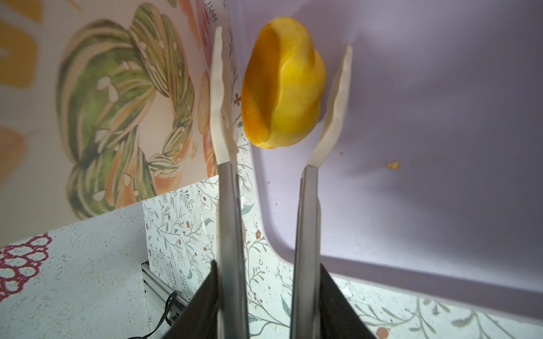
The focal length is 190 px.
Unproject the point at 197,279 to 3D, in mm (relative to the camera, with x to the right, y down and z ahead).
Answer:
(-125, 186, 329)

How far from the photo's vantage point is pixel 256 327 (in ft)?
0.77

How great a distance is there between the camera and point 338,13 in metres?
0.14

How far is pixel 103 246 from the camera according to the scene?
0.49 m

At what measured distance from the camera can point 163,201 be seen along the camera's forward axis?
404 mm

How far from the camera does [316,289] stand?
7.1cm

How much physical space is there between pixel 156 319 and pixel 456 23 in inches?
28.32

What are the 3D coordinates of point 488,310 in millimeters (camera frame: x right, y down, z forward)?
(112, 70, 97)

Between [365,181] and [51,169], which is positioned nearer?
[51,169]

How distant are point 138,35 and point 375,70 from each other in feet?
0.50

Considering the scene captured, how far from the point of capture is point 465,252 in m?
0.11

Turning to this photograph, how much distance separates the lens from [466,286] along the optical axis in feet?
0.35

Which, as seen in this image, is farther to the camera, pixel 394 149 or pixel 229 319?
pixel 394 149

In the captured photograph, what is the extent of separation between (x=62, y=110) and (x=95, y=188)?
0.126 ft

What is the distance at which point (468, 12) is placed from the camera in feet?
0.32

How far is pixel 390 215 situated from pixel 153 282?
58.8cm

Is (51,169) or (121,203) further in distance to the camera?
(121,203)

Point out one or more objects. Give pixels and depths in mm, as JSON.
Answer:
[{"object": "yellow roll", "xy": [285, 87], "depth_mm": 105}]
